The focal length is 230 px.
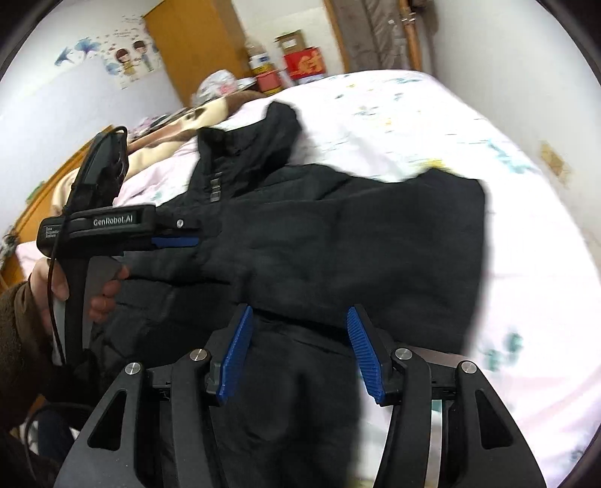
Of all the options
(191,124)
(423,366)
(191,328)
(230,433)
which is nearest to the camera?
(423,366)

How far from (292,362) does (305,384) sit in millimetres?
23

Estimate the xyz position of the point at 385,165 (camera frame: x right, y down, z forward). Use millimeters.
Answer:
(131, -130, 316)

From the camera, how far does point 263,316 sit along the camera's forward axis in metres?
0.210

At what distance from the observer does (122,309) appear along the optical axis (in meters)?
0.284

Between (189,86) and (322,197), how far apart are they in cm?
256.6

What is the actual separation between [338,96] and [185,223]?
77.2 centimetres

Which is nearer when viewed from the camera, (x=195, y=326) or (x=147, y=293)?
(x=195, y=326)

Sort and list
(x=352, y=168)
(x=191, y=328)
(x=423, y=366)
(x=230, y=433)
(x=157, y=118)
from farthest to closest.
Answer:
(x=157, y=118)
(x=352, y=168)
(x=191, y=328)
(x=230, y=433)
(x=423, y=366)

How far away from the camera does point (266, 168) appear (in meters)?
0.353

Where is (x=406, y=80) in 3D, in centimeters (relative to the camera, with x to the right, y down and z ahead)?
(37.0, -59.3, 57.2)

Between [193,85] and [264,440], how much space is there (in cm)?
274.9

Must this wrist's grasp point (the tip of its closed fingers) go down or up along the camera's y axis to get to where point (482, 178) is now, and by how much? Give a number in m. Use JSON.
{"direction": "up", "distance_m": 0.128}

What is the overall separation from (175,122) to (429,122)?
109.4 centimetres

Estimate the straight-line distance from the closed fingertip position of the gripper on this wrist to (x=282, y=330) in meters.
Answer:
0.076

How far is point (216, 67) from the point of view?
1641 millimetres

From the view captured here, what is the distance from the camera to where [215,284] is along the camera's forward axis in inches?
10.24

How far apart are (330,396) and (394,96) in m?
0.660

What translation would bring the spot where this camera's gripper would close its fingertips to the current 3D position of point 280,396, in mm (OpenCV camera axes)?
(-15, 73, 21)

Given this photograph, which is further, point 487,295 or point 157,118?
point 157,118

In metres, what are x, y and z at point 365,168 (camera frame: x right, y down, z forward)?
(0.105, -0.132, 0.340)

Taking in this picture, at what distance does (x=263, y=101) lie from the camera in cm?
90.0

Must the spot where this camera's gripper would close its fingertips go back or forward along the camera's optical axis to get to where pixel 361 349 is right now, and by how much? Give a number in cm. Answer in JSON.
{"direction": "back", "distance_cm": 4.0}

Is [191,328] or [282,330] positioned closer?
[282,330]

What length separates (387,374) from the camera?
0.066 meters

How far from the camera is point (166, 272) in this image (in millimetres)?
293

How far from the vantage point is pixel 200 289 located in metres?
0.265
